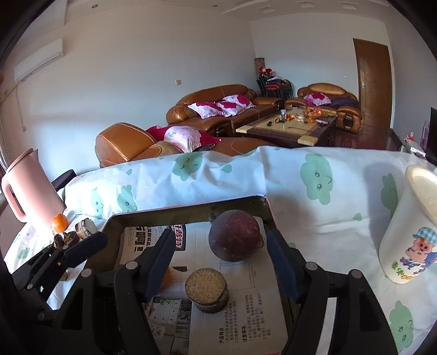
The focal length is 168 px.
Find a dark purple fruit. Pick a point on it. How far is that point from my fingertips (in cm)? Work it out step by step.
Where the fingertips would meet: at (222, 234), depth ~ 12.9 cm
Dark purple fruit: at (235, 235), depth ~ 13.4 cm
Forward = object depth - fingertip depth = 13.4 - 12.9 = 0.5 cm
Right of the fingertips ~ 1.1 cm
Down from the fingertips ~ 0.3 cm
Total distance = sqrt(forward**2 + right**2 + down**2) = sqrt(0.5**2 + 1.1**2 + 0.3**2) = 1.2 cm
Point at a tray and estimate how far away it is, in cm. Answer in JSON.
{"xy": [179, 210], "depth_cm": 18.7}
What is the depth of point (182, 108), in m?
2.256
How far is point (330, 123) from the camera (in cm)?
143.4
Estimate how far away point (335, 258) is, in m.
0.133
